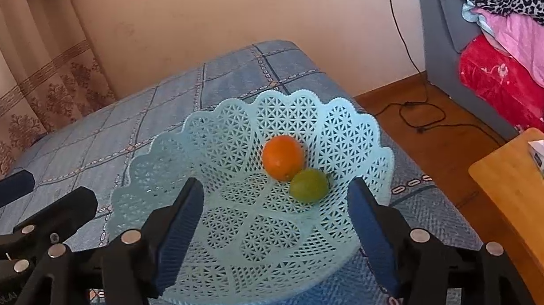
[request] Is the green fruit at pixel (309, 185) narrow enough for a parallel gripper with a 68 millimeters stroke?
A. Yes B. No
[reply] A. Yes
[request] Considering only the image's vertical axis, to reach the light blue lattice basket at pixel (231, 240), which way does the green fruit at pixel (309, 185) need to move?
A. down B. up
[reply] A. down
